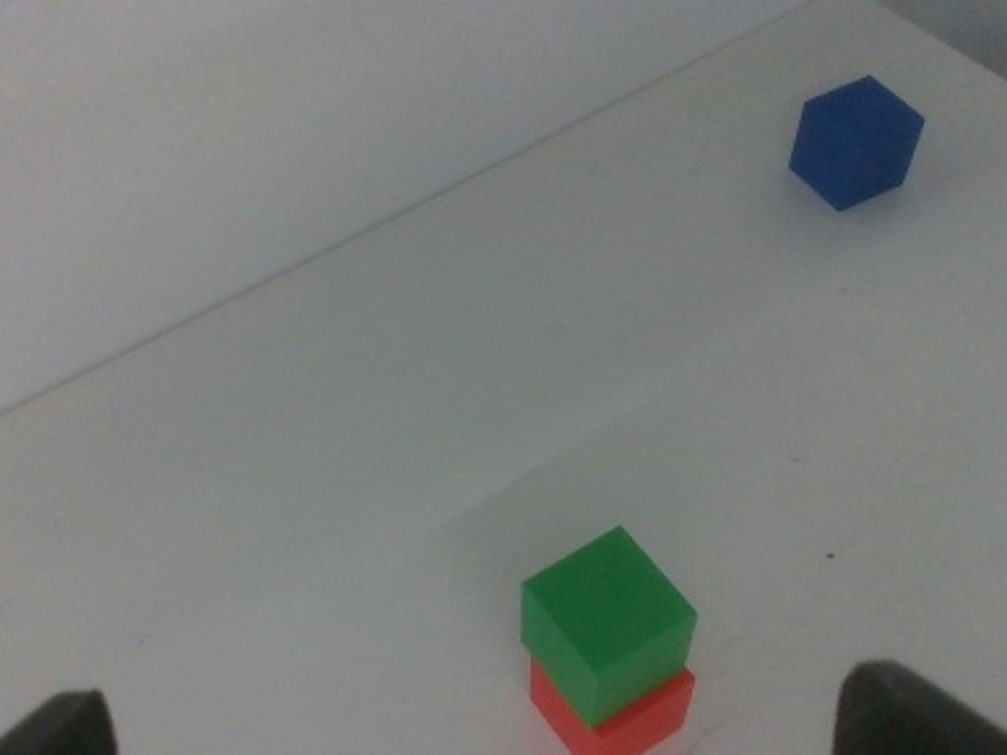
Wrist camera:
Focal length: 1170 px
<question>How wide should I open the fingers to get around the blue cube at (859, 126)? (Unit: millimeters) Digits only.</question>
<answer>78</answer>
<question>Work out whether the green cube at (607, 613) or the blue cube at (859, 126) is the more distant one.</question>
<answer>blue cube</answer>
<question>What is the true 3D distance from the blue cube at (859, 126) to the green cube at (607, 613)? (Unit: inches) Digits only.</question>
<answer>16.2</answer>
